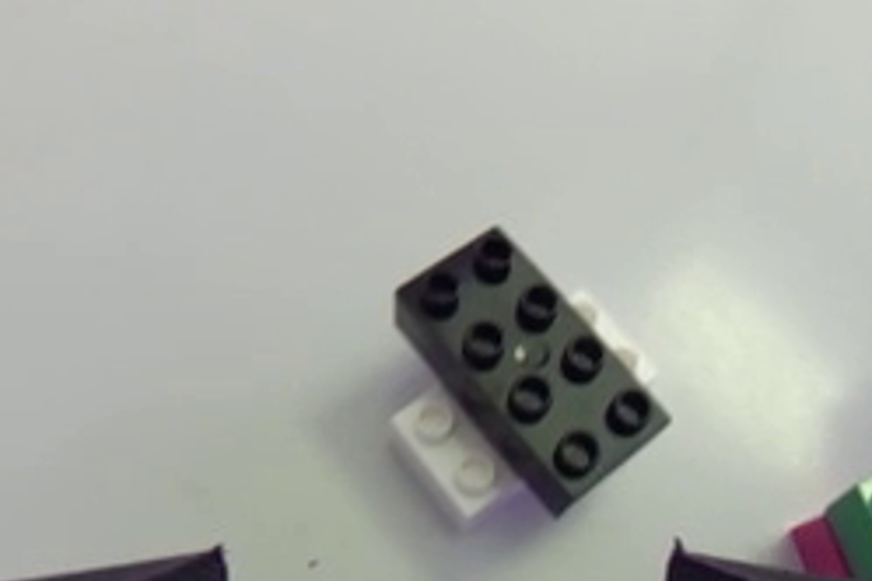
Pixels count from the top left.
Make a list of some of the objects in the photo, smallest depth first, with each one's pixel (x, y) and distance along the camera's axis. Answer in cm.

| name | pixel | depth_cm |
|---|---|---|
| black toy brick | [495, 330] | 18.0 |
| white toy brick | [432, 432] | 19.2 |

